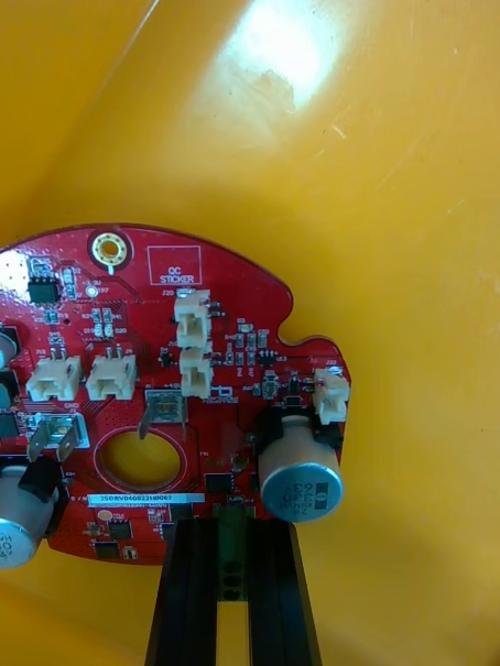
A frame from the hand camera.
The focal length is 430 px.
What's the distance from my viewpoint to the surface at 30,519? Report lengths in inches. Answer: 3.3 in
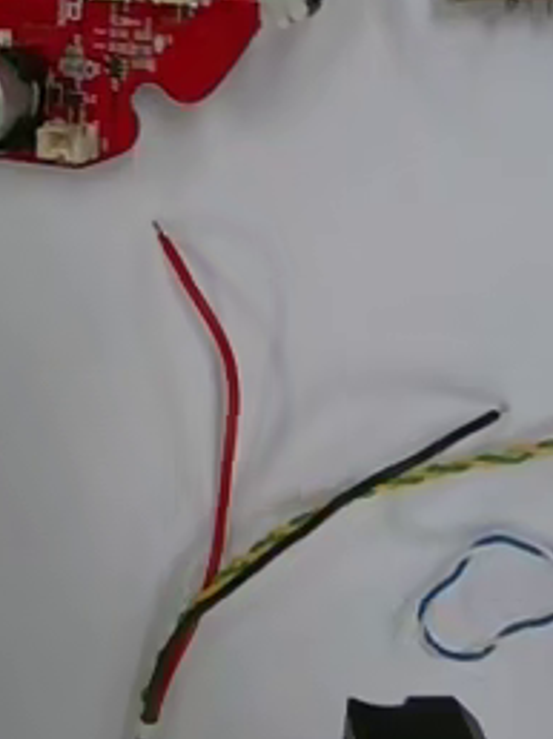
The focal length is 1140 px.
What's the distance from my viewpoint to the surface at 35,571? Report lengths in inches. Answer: 8.6 in
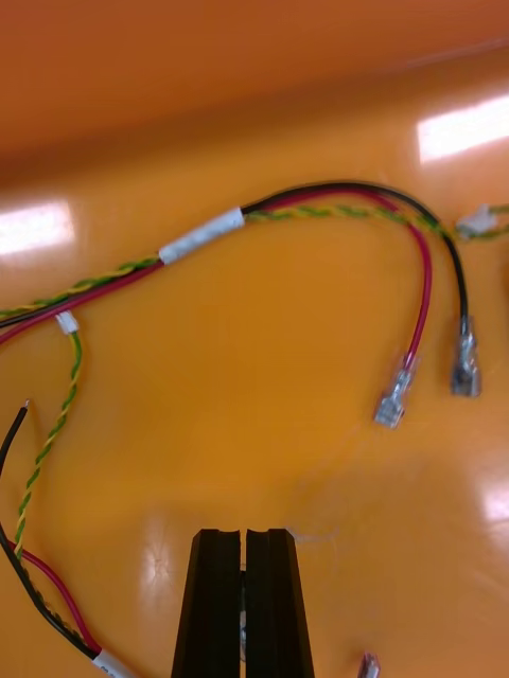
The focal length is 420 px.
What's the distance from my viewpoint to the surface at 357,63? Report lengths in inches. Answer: 3.9 in
